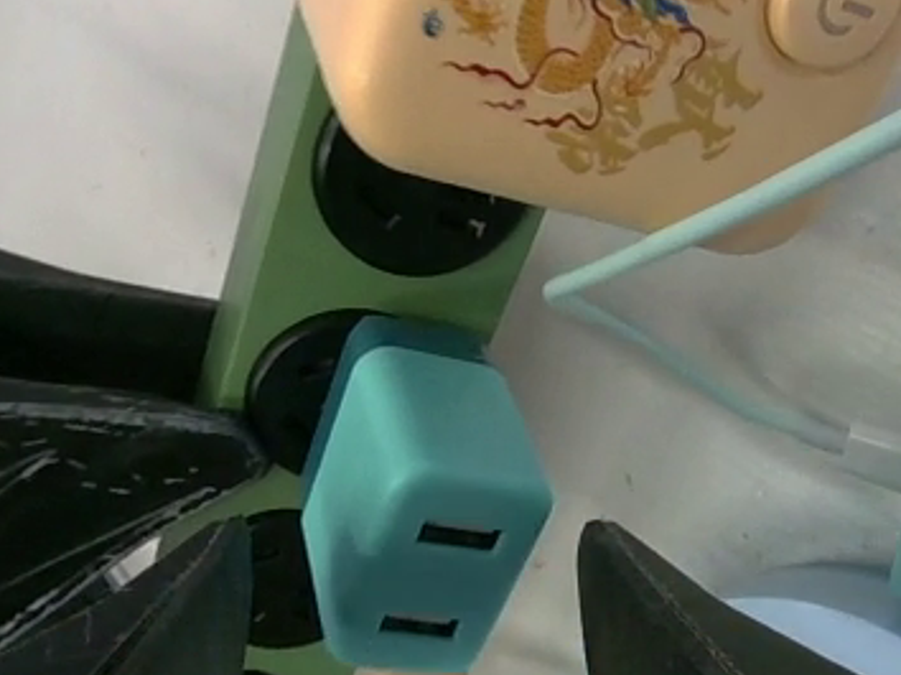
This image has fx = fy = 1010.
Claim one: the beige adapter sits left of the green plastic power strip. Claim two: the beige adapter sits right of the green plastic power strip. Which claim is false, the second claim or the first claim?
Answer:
the first claim
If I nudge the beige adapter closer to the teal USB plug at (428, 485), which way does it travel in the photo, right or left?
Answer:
left
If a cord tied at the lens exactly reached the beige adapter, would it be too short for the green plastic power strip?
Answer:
yes
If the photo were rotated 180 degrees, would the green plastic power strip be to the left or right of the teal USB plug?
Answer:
right
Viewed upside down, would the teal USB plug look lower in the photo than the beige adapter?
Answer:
no
